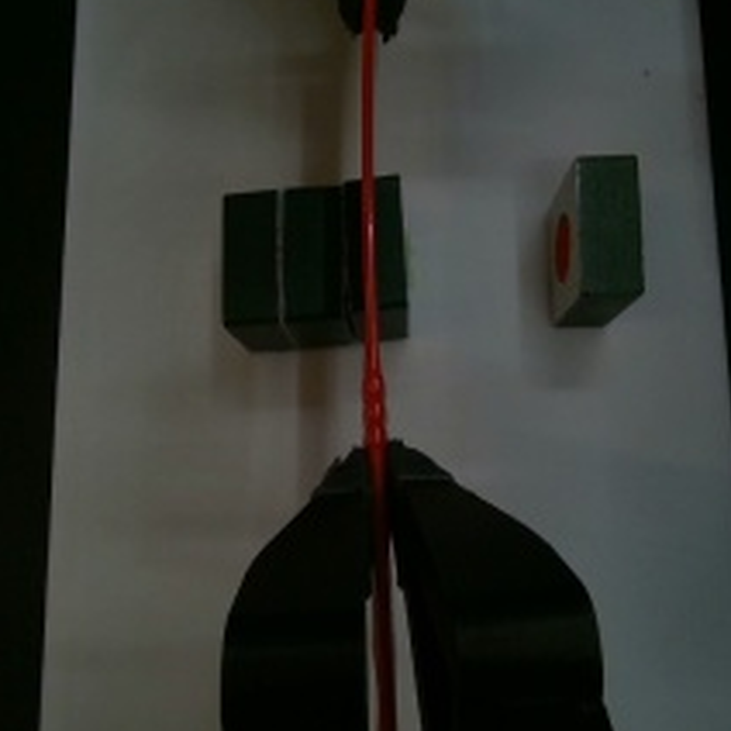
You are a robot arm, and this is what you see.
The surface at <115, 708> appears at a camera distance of 18.0 centimeters.
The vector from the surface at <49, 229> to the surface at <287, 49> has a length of 10.3 centimeters.
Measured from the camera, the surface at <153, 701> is 17.9 centimeters away.
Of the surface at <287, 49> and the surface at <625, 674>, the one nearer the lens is the surface at <625, 674>.
